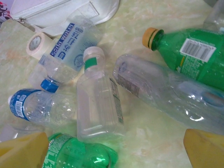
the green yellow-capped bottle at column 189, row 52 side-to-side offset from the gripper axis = Right 3 inches.
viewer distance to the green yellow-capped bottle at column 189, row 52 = 6 inches.
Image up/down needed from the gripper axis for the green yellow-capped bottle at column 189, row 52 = Up.
